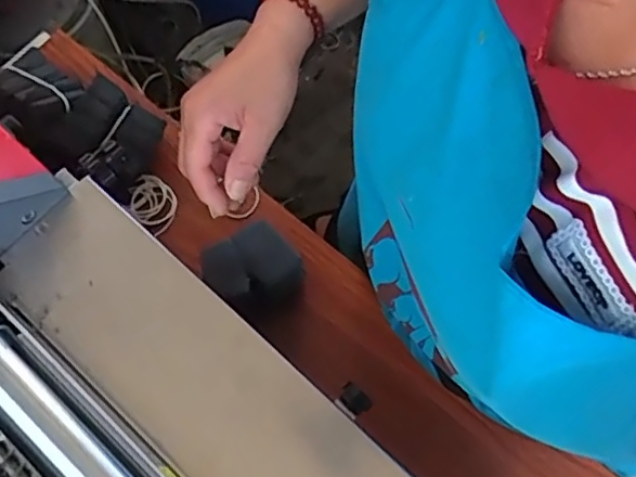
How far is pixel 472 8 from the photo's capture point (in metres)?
0.256

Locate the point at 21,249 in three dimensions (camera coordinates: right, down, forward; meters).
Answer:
(-0.217, 0.008, 0.483)

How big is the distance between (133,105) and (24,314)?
0.283m

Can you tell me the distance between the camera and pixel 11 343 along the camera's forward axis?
1.378ft

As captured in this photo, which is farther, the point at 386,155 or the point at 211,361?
the point at 211,361

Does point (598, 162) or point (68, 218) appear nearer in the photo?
point (598, 162)

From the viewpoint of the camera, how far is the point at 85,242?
1.598 ft

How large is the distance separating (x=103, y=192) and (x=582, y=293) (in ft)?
1.226

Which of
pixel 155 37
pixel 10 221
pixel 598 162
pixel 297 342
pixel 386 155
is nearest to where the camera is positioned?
pixel 598 162

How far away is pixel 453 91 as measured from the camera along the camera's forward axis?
0.275 m

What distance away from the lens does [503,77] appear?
24.7 centimetres

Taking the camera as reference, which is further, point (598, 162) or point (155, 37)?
point (155, 37)

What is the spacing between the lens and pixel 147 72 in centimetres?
141.9

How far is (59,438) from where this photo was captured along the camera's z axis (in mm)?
420

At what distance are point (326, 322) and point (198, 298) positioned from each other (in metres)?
0.163

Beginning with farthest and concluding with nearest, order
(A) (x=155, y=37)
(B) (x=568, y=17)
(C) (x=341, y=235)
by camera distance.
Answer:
1. (A) (x=155, y=37)
2. (C) (x=341, y=235)
3. (B) (x=568, y=17)

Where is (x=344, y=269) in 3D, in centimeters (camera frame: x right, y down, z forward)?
(2.6, 3.1, 65.9)

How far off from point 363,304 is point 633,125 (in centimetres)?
47.5

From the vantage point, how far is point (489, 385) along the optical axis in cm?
27.6

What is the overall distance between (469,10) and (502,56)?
0.026m

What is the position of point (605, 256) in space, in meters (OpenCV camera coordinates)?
(0.097, 0.006, 0.223)

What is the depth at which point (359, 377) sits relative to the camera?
632 millimetres

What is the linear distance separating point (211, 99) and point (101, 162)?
256 mm
